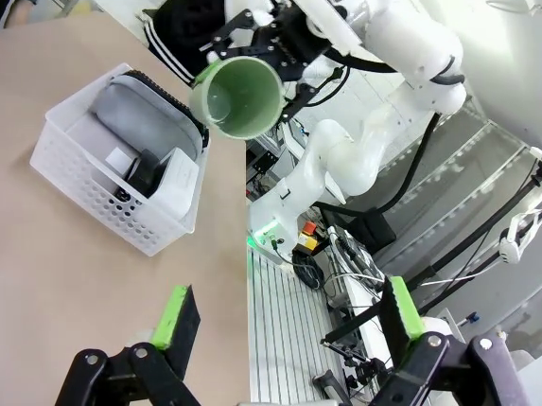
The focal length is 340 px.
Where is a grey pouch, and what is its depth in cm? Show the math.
Pixel: (133, 107)
Edge pixels: (132, 147), (172, 96)
Span in the image = √((172 - 132)² + (147 - 96)²) = 65 px
Real span ≈ 10.8 cm
Distance = focal length · real span / span in the image = 340 · 10.8 / 65 = 56.5 cm
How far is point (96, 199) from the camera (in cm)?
39.7
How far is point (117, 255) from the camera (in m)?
0.414
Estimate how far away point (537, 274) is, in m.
2.302
